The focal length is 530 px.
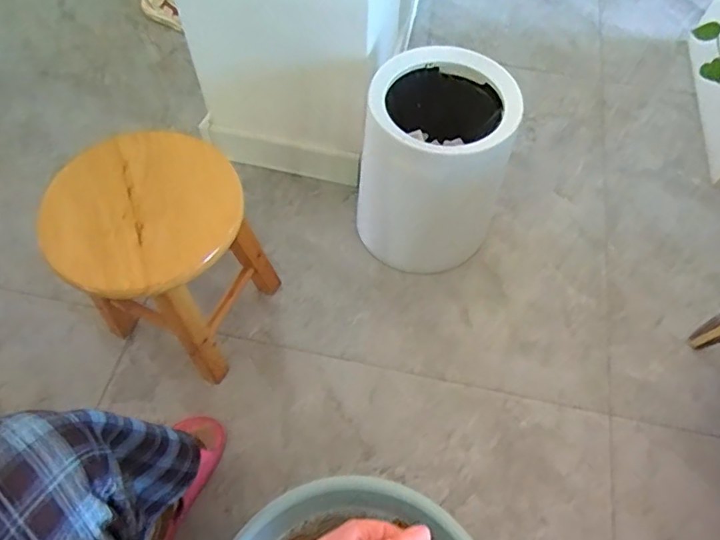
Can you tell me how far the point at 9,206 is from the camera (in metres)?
0.967

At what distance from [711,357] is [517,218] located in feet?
1.319

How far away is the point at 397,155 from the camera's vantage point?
0.758m

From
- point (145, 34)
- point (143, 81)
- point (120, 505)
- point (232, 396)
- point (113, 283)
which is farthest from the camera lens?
point (145, 34)

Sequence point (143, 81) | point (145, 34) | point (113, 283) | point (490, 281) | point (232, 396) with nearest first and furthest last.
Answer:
1. point (113, 283)
2. point (232, 396)
3. point (490, 281)
4. point (143, 81)
5. point (145, 34)

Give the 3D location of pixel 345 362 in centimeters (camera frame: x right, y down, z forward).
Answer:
(-2.5, 15.3, 88.2)

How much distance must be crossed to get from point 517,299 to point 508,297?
16mm

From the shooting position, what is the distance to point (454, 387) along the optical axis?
34.23 inches

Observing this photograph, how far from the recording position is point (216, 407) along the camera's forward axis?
85.8 cm

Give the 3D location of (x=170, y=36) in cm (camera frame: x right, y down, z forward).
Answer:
(-44.8, -55.2, 126.0)

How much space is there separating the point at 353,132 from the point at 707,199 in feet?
2.359

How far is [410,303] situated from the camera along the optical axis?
3.101 feet

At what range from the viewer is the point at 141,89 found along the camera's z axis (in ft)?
3.827

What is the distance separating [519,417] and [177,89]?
963 millimetres

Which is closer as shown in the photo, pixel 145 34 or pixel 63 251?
pixel 63 251

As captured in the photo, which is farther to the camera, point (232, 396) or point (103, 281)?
point (232, 396)

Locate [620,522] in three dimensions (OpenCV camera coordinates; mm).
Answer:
(376, 365, 771)

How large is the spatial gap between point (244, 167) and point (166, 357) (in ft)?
1.317

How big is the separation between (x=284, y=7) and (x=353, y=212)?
0.377 meters

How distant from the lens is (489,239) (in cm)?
100.0

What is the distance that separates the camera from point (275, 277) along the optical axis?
91.8 cm

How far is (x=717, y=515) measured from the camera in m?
0.775

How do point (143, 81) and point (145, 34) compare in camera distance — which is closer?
point (143, 81)
